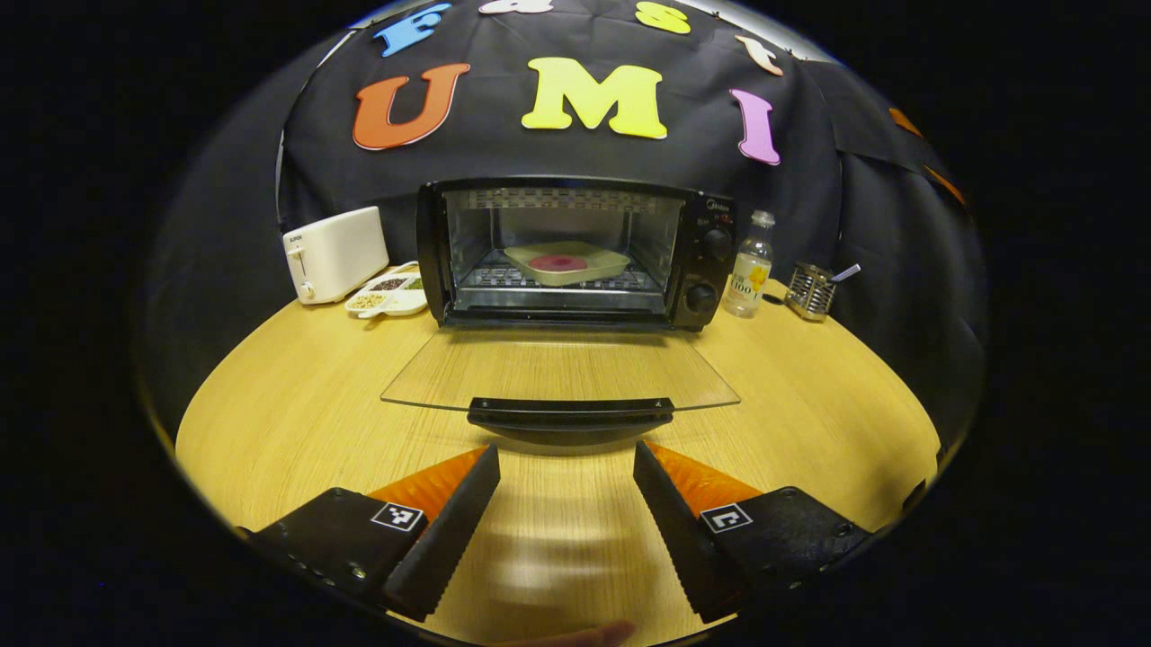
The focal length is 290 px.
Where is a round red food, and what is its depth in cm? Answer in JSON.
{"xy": [553, 261], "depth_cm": 35.7}
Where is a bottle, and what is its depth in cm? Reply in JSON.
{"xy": [753, 259], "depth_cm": 33.5}
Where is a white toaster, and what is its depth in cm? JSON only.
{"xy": [334, 250], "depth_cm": 32.1}
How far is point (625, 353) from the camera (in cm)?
29.8
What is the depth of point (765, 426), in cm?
20.3
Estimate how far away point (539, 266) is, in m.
0.34
